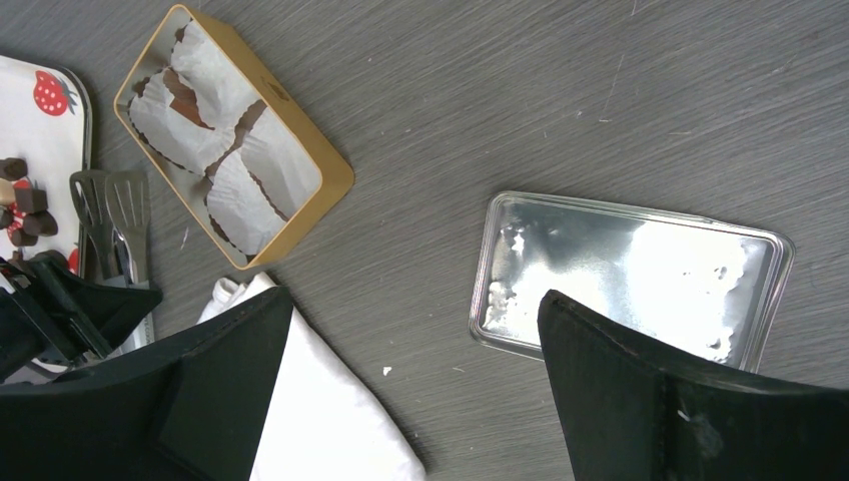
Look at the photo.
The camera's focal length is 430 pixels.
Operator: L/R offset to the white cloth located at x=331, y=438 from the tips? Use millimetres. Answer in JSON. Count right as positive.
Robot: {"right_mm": -74}
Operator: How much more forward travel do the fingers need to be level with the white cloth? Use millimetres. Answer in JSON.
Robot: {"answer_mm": 33}
